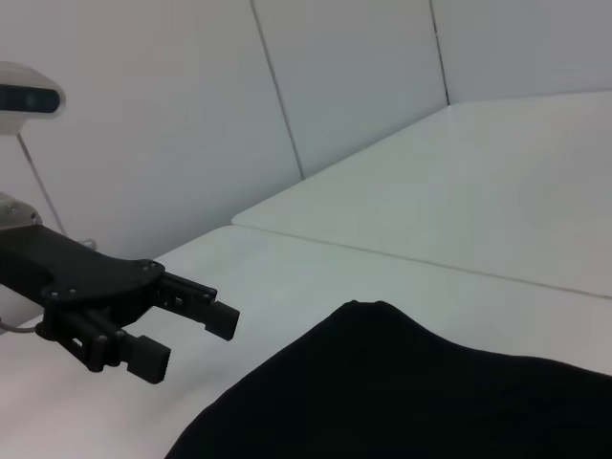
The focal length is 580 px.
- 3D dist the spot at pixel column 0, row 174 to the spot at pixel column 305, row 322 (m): 0.475
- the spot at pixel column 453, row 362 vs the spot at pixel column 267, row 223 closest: spot at pixel column 453, row 362
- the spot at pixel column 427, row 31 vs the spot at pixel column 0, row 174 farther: spot at pixel column 427, row 31
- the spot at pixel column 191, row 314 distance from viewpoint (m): 0.453
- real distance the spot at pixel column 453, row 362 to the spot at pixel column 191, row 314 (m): 0.201
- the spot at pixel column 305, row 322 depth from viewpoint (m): 0.538
